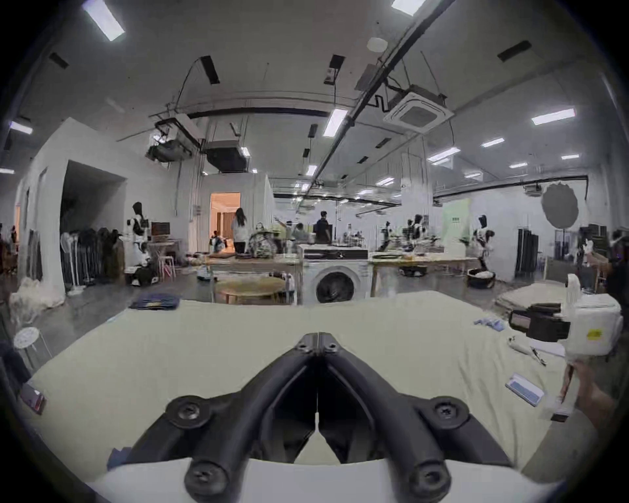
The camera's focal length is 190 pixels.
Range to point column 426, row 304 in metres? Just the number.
1.0

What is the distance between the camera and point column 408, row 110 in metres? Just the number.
2.4

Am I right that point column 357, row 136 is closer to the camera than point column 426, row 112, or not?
no

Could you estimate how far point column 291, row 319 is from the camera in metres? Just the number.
0.8

